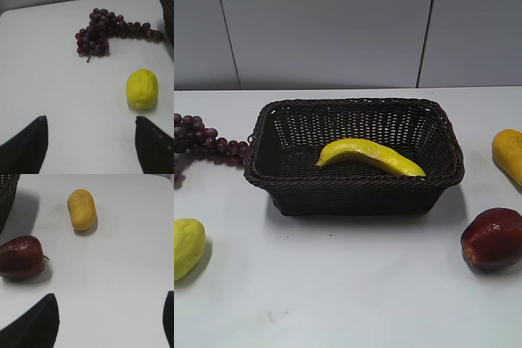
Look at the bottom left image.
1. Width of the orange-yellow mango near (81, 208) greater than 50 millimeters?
yes
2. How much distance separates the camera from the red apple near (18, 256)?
348 millimeters
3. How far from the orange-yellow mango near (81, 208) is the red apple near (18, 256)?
193 millimeters
